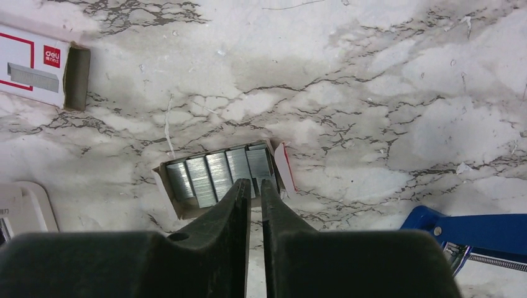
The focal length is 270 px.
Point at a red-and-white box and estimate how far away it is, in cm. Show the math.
Pixel: (45, 63)
Edge pixels: (33, 99), (49, 37)
Apparent span = sqrt((49 - 33)^2 + (99 - 37)^2) = 64 px
Physical span ≈ 3.6 cm
Distance from the camera = focal length * physical span / apparent span = 270 * 3.6 / 64 = 15.2 cm
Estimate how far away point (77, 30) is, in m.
0.156
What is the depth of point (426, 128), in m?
0.171
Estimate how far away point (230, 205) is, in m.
0.103
